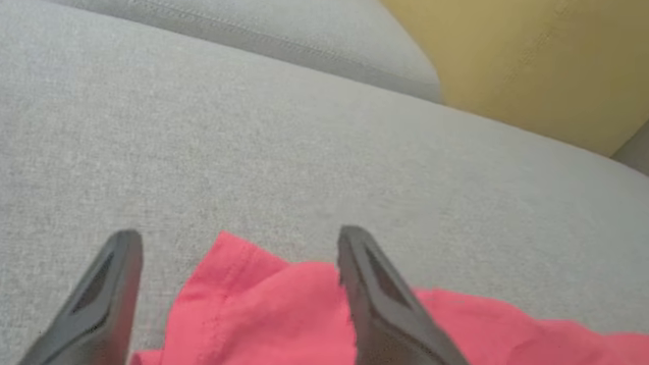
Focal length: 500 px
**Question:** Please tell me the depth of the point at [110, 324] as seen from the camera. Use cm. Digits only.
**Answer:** 7.6

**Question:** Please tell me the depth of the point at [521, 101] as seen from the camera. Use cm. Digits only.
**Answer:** 79.7

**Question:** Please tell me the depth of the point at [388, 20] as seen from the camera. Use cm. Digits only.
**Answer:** 83.1

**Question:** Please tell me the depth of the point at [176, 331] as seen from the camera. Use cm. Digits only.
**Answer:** 16.4

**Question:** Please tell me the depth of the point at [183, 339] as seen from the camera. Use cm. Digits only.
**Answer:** 16.2

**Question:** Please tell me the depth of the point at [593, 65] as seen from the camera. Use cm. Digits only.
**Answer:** 77.4

